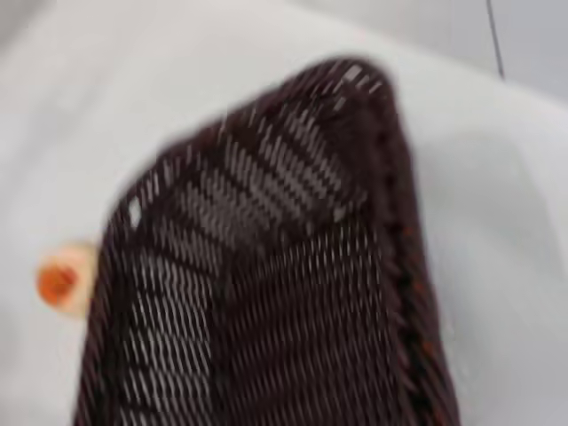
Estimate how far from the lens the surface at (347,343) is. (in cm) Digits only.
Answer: 36
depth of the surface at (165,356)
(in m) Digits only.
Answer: 0.38
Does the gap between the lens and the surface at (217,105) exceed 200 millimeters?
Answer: yes
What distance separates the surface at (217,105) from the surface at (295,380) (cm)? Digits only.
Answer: 26
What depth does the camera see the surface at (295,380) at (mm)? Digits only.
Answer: 367
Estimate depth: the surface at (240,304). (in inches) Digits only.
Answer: 16
